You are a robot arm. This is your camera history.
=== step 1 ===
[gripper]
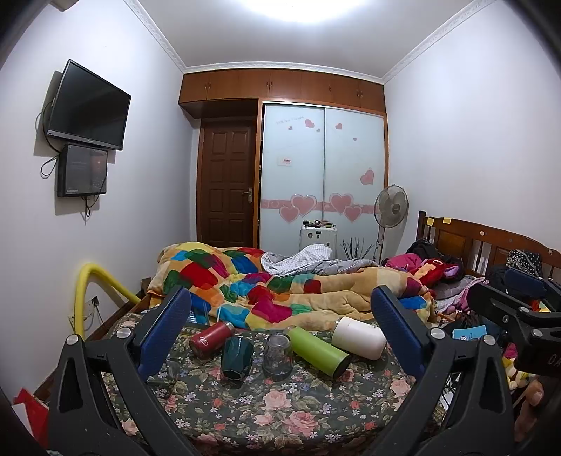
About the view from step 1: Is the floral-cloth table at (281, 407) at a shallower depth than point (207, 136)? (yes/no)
Yes
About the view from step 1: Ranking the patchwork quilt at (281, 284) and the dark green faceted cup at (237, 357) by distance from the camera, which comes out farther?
patchwork quilt
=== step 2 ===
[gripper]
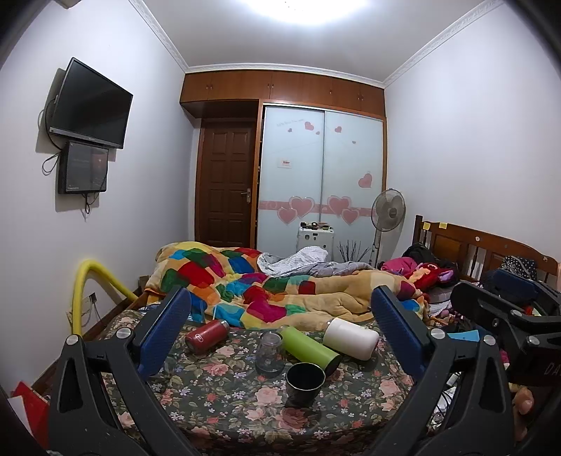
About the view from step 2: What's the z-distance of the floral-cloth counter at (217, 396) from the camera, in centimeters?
32.8
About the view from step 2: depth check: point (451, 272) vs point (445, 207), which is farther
point (445, 207)
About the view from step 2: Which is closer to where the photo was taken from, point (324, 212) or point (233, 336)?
point (233, 336)
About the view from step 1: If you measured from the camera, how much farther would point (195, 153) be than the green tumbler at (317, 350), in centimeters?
239.2
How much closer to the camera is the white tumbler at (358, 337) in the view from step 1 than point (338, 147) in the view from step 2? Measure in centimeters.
186.4
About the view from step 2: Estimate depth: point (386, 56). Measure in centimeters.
151.3
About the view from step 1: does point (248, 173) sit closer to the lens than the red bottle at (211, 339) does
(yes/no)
No
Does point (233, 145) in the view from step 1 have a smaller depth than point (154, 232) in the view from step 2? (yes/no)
No
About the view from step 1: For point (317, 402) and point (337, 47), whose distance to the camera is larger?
point (337, 47)
